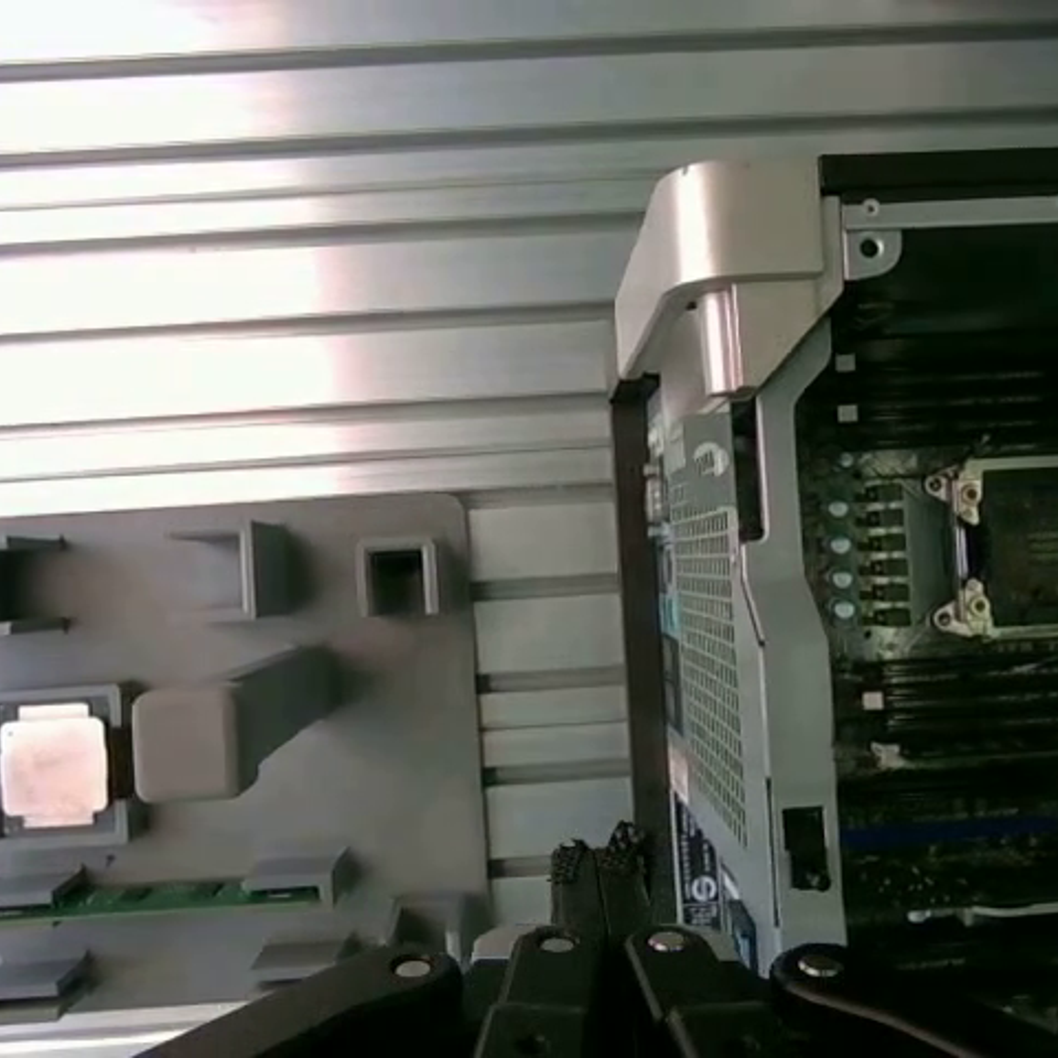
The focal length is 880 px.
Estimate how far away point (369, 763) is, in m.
0.369
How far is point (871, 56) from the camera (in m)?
0.388
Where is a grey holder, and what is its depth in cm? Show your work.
Position in the image: (203, 739)
Opposite edges: (220, 680), (251, 783)
Size in pixels = √((251 - 220)² + (783 - 680)²) = 108 px
True size ≈ 3.0 cm
Distance from the camera = focal length · true size / size in pixels = 880 · 3.0 / 108 = 24.4 cm
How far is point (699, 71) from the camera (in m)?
0.385
